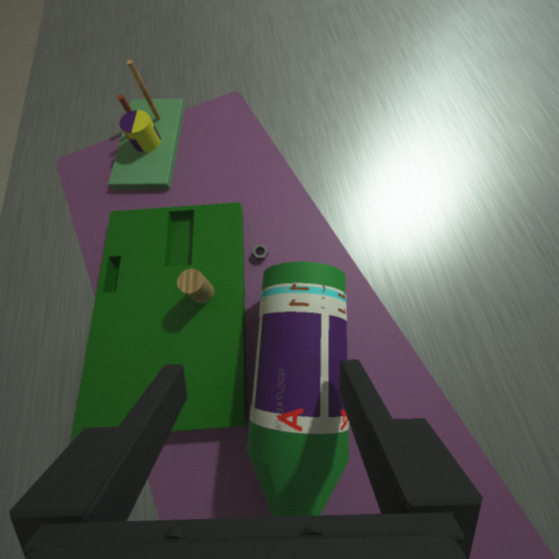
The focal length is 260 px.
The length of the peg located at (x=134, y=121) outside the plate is 0.024 meters.
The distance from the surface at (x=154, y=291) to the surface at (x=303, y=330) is 0.135 meters.
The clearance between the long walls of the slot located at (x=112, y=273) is 0.011 meters.
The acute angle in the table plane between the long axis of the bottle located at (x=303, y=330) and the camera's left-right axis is 86°.
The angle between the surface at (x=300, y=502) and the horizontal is 30°.
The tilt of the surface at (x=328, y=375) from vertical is 61°.
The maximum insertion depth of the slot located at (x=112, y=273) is 0.010 meters.
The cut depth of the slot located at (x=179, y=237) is 0.009 meters.
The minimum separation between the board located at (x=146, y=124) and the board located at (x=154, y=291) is 0.032 meters.
